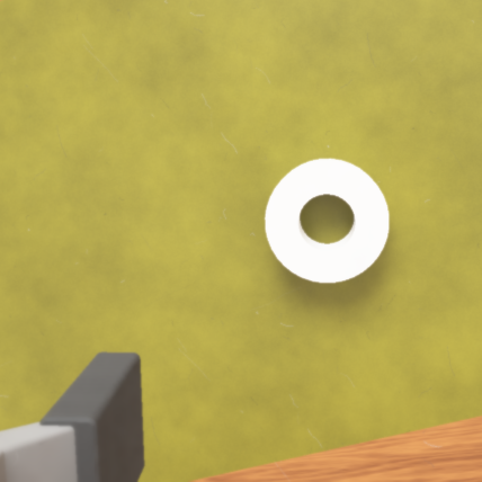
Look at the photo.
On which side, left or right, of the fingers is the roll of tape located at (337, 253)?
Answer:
right
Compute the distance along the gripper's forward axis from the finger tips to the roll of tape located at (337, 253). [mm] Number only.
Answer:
211
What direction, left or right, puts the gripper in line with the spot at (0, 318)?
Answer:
left
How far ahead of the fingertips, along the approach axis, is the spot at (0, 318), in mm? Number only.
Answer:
238
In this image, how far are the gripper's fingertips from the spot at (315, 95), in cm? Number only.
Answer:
24.3
